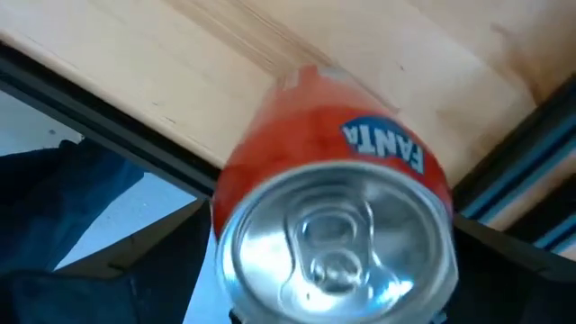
- Do you know how far the fingertips are from the orange canned beverage at 333,207?
- ~40 mm
